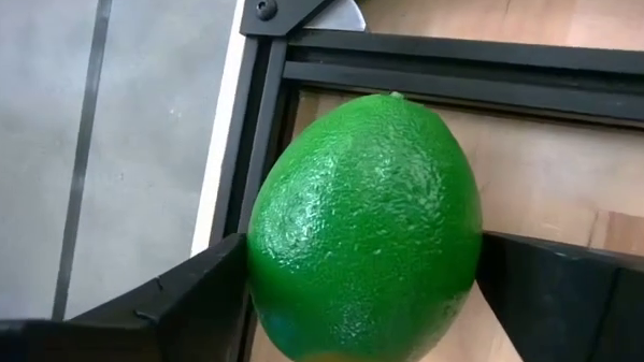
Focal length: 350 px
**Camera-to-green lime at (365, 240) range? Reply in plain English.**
About 8.1 centimeters from the camera.

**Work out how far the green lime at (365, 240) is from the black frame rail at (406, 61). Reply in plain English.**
Approximately 7.6 centimeters.

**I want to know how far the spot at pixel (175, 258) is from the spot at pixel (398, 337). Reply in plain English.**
My estimate is 13.6 centimeters.

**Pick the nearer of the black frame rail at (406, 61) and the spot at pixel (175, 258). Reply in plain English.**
I'd say the black frame rail at (406, 61).

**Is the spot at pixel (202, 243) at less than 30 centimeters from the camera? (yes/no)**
Yes.

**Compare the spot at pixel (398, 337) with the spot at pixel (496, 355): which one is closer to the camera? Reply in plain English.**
The closer one is the spot at pixel (398, 337).

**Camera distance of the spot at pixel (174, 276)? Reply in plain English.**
Roughly 7.4 centimeters from the viewpoint.

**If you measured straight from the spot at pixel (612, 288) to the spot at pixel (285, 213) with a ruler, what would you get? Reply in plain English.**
My estimate is 6.7 centimeters.

